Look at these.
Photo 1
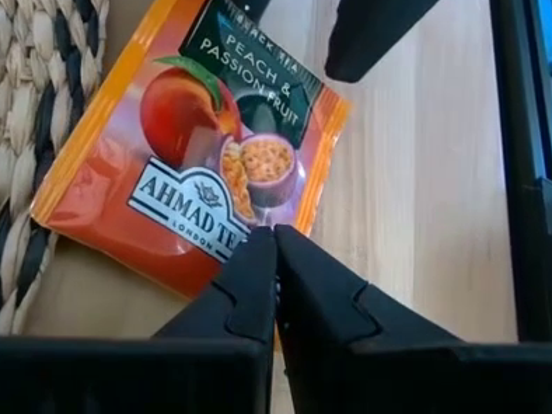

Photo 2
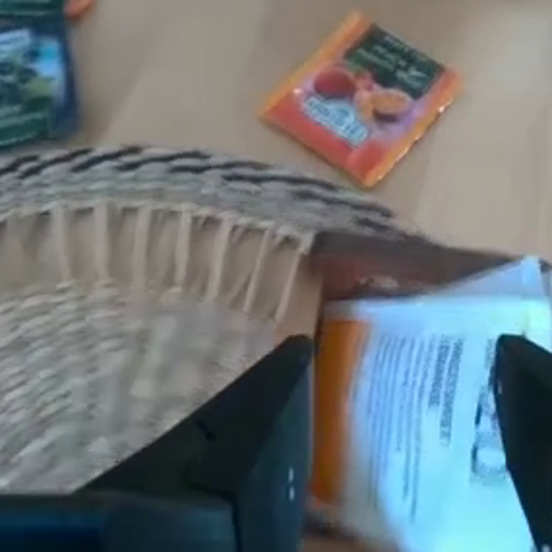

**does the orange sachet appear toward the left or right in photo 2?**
Right

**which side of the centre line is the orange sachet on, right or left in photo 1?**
Left

